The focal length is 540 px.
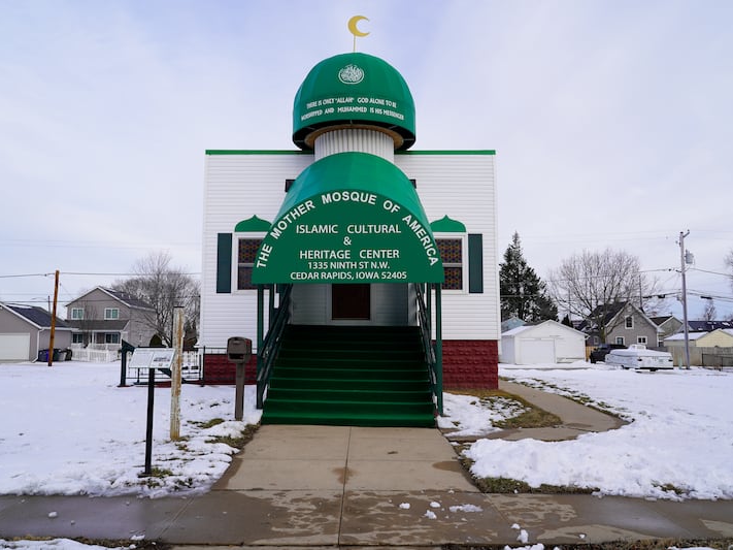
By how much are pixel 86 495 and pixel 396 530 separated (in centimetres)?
307

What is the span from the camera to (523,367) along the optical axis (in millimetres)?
34598

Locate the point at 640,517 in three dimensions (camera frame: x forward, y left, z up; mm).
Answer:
(4852, -2450, -2164)

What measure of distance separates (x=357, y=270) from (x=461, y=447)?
123 inches

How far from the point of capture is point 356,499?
526 cm

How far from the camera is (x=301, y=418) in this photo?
29.7ft

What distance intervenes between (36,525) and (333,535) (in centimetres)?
247

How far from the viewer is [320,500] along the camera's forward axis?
5226 mm

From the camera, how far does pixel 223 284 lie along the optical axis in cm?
1348

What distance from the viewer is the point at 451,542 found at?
425cm

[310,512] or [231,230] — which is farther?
[231,230]

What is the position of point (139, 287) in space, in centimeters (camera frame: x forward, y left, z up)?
(5922, 2504, -135)

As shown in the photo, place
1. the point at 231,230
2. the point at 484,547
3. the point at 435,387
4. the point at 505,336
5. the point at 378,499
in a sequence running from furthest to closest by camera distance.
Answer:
the point at 505,336 > the point at 231,230 > the point at 435,387 > the point at 378,499 > the point at 484,547

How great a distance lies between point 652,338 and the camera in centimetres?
5817

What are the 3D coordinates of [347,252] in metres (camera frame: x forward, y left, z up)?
(8.80, 0.30, 0.37)

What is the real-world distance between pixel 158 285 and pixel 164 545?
53.4m

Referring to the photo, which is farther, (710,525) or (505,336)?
(505,336)

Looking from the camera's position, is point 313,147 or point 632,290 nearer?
point 313,147

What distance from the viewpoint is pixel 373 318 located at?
13.4m

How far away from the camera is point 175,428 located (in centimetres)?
741

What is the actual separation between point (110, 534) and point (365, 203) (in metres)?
5.97

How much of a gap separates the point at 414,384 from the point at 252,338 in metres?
4.93

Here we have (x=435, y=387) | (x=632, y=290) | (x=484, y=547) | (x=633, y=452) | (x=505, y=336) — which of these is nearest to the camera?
(x=484, y=547)
